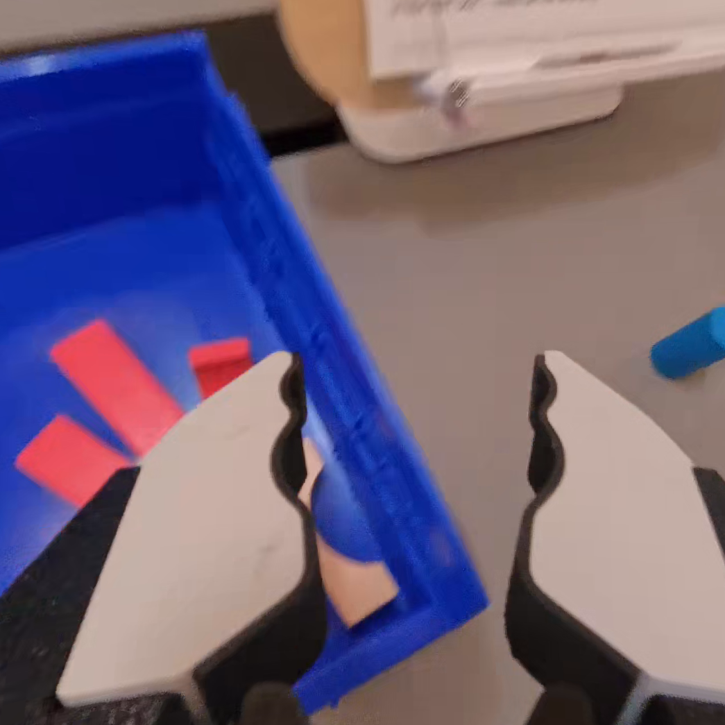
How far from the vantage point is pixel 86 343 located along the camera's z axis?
304 mm

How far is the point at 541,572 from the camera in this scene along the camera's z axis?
6.9cm

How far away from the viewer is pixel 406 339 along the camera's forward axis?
1.142 ft

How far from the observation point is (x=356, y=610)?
0.880ft

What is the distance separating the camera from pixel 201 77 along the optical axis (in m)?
0.288

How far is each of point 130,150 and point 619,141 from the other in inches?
13.50

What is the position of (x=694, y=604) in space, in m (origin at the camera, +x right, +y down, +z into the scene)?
(0.041, 0.030, 0.063)

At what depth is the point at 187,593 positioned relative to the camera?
2.78 inches

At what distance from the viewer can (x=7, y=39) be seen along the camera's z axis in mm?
380

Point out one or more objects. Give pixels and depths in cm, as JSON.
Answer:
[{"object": "blue bin", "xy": [388, 464], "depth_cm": 24.3}, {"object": "blue ball", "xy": [342, 526], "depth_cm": 30.4}]

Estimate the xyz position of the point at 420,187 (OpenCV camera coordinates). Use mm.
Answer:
(43, -116, 387)

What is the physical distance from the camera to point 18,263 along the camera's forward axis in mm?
331

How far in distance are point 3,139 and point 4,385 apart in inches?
4.64
